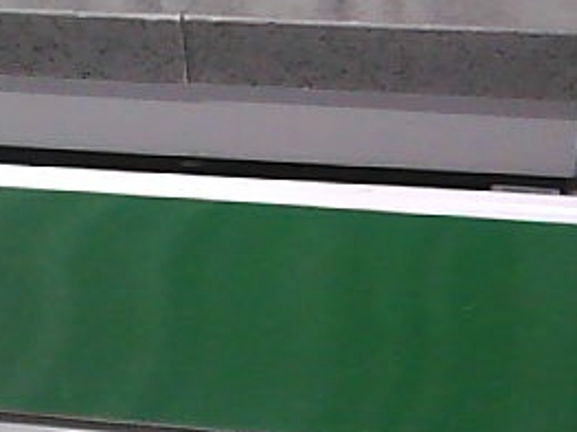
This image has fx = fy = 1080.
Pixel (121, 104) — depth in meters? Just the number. 0.647
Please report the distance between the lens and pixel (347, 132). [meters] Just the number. 0.623
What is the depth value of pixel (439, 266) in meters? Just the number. 0.387
